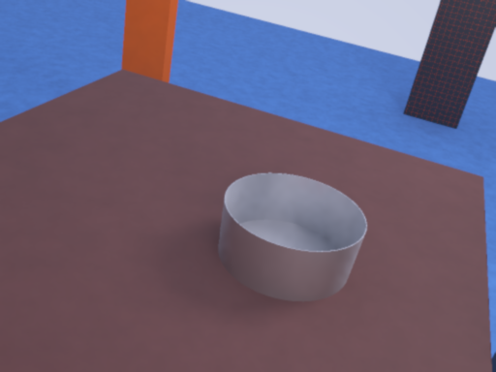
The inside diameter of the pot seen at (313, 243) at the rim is 215 millimetres.
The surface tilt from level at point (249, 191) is 88 deg.
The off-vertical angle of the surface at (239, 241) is 2 deg.
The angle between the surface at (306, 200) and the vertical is 3 deg.
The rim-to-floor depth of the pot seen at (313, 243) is 89 millimetres.
